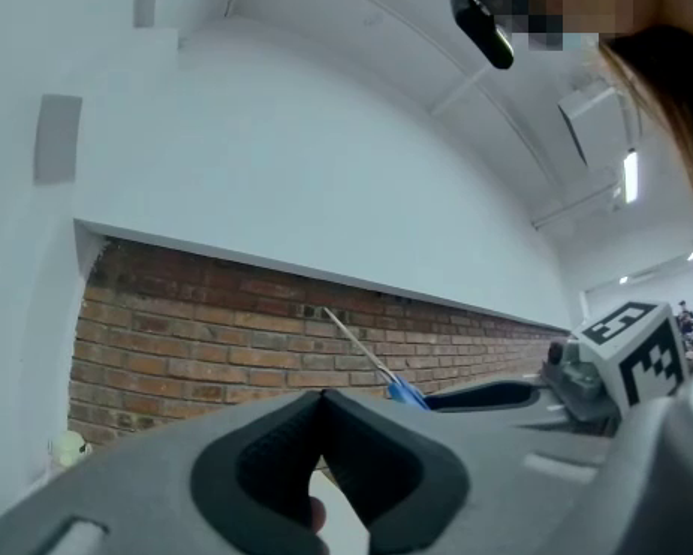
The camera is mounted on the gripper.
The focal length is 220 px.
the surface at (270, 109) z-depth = 77 centimetres
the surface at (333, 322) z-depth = 83 centimetres
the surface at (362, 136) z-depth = 105 centimetres
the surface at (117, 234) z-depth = 43 centimetres
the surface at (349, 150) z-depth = 95 centimetres
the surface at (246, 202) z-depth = 62 centimetres
